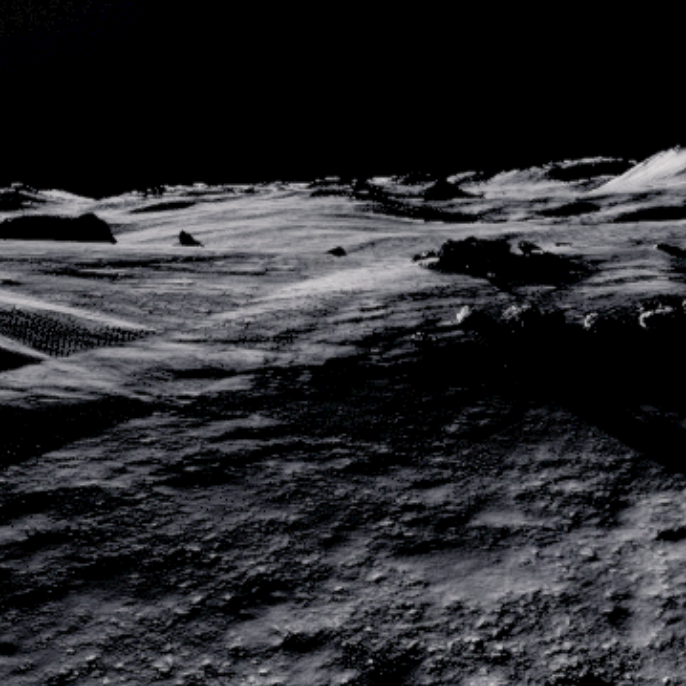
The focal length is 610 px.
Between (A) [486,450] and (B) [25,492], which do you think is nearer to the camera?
(B) [25,492]

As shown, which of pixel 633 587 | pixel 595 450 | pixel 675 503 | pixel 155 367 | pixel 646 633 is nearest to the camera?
pixel 646 633

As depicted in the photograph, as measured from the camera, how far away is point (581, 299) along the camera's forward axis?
1841 centimetres

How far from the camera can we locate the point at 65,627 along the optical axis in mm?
7466

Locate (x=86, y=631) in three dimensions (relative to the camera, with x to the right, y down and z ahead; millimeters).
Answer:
(-2933, 3399, 7410)

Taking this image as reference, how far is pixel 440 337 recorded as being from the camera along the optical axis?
56.5 ft

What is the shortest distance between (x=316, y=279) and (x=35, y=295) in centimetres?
986

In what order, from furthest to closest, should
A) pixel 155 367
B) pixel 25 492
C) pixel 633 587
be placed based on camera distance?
pixel 155 367 > pixel 25 492 > pixel 633 587

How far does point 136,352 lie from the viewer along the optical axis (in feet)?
56.2

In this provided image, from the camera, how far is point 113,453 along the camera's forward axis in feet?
38.3

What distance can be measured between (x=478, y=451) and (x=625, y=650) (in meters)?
5.33

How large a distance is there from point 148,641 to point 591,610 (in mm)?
5437

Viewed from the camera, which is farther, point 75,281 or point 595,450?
point 75,281

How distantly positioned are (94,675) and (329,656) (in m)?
2.51

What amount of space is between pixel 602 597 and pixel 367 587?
315cm

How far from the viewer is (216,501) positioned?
10.1m

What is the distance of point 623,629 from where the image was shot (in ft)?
22.9

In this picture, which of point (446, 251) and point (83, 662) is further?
point (446, 251)

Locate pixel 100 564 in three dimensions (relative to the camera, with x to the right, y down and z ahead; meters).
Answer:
(-3.19, 3.01, 8.56)

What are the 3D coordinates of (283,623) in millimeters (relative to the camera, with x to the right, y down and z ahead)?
(-694, 3497, 7530)

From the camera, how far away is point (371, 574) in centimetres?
836

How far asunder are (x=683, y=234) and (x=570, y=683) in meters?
82.4

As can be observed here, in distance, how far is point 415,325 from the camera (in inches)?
718
